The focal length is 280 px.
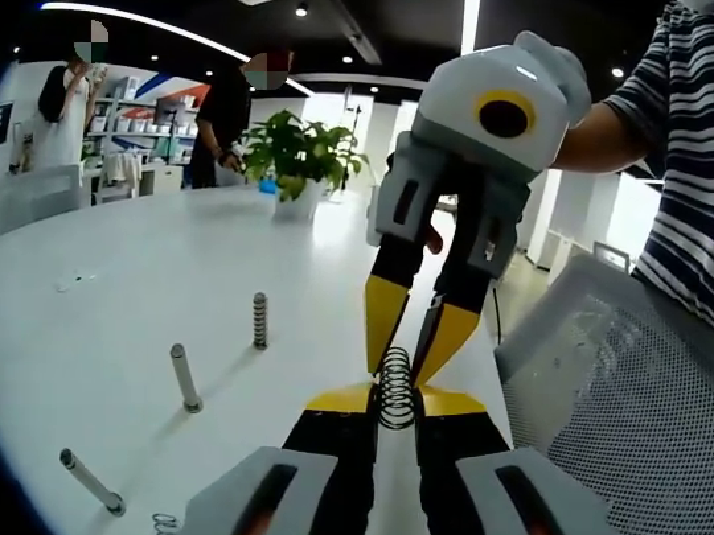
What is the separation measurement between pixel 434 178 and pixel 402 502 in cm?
20.0

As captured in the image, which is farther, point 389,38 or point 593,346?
point 389,38

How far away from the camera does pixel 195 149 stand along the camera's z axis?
3.996ft

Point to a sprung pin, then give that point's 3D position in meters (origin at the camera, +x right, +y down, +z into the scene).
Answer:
(259, 320), at (-0.093, 0.050, 0.252)

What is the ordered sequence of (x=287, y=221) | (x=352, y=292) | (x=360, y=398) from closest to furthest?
(x=360, y=398) → (x=352, y=292) → (x=287, y=221)

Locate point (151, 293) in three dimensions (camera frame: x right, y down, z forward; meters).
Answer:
(-0.277, 0.036, 0.300)

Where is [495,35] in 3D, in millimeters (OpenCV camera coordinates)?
(1404, -2520, 1946)

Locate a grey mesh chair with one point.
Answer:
(623,390)

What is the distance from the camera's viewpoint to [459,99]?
0.100 m

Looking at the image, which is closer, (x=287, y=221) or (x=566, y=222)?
(x=287, y=221)

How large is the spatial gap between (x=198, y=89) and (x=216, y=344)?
528.2cm

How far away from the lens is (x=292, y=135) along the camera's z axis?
0.711 m

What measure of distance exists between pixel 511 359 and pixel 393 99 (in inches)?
183.53

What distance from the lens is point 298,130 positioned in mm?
708

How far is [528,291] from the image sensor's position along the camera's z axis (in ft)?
9.201

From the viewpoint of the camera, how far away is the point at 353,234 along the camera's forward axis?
0.780 meters

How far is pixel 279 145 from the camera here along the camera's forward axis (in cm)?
72.9

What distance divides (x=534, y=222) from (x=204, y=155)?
4839 mm

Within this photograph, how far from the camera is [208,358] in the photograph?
0.229 m
